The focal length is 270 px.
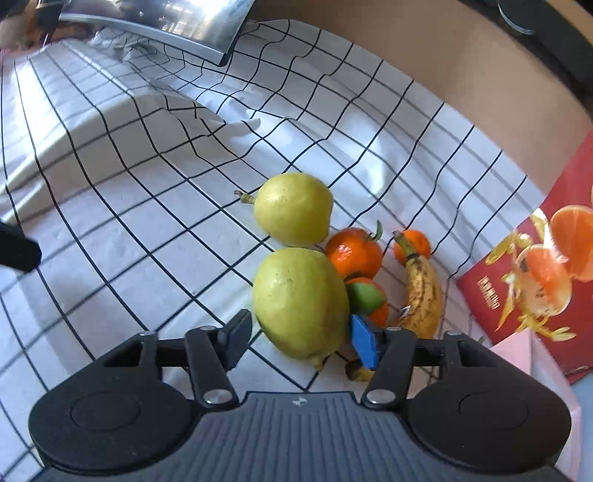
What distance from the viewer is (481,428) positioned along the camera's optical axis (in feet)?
0.13

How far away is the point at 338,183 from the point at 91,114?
0.894 feet

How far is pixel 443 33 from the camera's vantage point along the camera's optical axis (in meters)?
0.22

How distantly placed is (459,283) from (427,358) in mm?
279

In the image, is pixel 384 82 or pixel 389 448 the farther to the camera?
pixel 384 82

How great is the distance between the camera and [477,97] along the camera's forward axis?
9.62 inches

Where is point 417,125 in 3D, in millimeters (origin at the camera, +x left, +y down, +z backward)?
(-149, -157, -301)

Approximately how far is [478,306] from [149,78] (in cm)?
49.0

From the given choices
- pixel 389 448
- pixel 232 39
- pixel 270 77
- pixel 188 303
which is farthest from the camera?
pixel 270 77

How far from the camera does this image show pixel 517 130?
23.4cm

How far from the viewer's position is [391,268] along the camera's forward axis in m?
0.28

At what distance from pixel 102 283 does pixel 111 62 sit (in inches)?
12.71

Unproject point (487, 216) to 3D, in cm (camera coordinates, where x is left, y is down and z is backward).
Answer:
(-24.9, -4.3, -30.1)

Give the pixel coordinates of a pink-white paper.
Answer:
(530, 356)

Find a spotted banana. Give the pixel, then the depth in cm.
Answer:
(422, 293), 21.9 cm

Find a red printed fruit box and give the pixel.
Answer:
[537, 274]

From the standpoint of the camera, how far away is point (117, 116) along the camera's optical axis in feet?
0.68

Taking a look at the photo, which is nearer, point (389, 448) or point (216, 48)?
point (389, 448)

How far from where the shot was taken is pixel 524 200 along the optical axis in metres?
0.26

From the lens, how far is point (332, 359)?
0.18 meters
